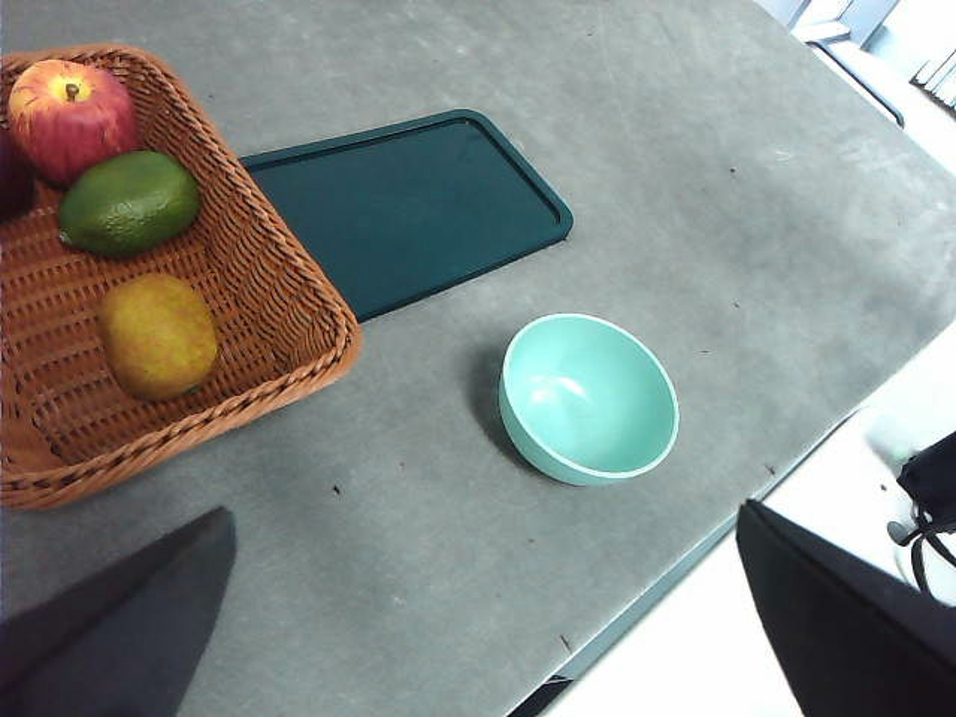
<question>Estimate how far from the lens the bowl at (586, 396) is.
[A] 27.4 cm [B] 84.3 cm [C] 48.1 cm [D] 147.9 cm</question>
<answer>C</answer>
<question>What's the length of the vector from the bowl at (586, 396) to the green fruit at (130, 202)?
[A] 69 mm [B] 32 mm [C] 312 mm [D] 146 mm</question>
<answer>C</answer>
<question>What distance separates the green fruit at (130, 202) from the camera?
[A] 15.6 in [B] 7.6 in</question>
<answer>A</answer>
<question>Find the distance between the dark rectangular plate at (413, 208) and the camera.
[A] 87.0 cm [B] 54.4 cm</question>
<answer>B</answer>
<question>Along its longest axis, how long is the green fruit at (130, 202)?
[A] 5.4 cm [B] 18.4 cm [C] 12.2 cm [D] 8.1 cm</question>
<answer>D</answer>
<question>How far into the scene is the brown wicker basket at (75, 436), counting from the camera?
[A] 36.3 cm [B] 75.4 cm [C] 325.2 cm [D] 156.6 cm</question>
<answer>A</answer>
